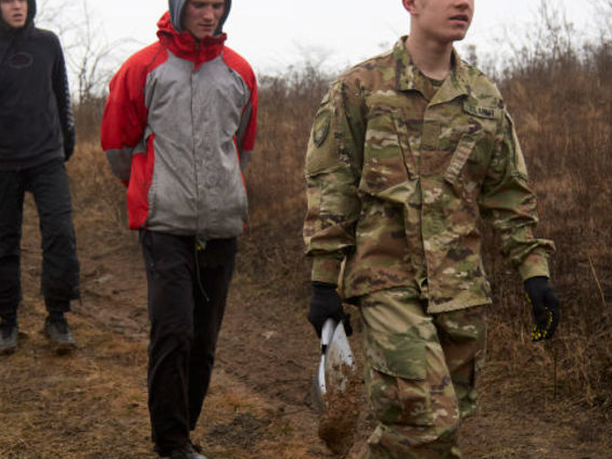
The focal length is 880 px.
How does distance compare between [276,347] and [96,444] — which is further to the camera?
[276,347]

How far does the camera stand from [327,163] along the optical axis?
3.04m

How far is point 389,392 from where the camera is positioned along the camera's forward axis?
9.27 ft

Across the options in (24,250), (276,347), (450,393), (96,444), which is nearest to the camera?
(450,393)

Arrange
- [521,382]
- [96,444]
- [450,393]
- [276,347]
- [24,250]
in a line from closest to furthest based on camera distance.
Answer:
[450,393] < [96,444] < [521,382] < [276,347] < [24,250]

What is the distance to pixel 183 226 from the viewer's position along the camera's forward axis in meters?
3.81

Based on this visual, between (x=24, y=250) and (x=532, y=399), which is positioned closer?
(x=532, y=399)

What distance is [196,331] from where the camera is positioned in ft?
13.3

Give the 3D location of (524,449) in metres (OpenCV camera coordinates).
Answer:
(1.13, 1.14, 4.61)

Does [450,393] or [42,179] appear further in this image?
[42,179]

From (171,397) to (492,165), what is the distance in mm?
1716

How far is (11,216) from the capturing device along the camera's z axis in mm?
5676

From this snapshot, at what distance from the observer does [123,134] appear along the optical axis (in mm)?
3946

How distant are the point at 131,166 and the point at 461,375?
181 centimetres

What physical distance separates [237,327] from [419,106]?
4333 mm

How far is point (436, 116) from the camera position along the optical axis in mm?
3000

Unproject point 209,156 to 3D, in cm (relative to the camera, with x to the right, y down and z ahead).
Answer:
(-43, -32, 388)

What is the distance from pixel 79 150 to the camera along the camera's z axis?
12.7m

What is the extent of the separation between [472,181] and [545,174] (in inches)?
199

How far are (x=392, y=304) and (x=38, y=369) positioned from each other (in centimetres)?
344

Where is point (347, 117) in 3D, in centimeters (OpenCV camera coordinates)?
(14, -38, 304)

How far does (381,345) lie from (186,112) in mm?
1539

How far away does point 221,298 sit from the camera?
407cm
